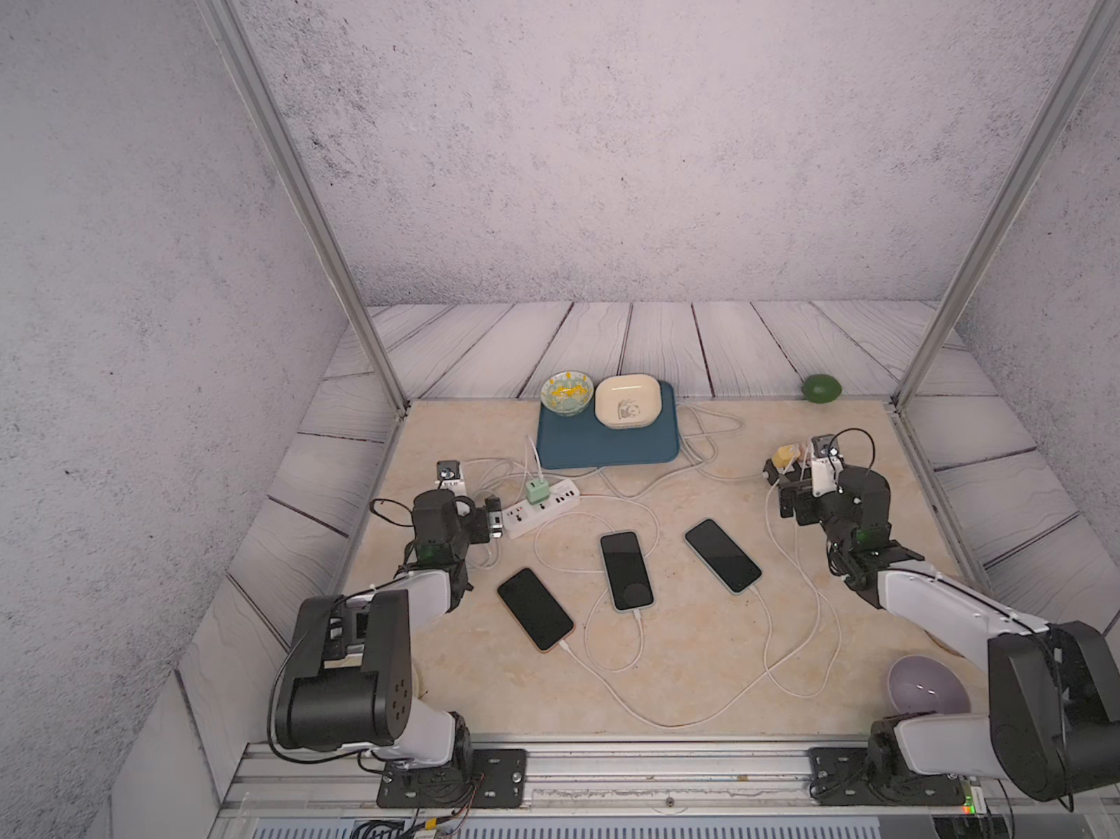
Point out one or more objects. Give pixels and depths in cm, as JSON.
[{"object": "white charging cable", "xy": [766, 649], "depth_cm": 86.0}, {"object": "yellow charger plug", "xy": [784, 456], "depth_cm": 104.7}, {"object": "small patterned bowl", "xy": [565, 393], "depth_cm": 121.0}, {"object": "cream square dish", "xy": [628, 400], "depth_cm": 119.4}, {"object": "dark blue mat", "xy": [578, 440], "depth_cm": 114.3}, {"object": "green round fruit", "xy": [819, 388], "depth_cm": 120.3}]
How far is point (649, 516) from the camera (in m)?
1.028
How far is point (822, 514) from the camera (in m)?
0.780
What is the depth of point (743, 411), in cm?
122.8
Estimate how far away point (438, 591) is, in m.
0.653
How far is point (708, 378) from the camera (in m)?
1.229
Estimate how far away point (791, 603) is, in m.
0.905
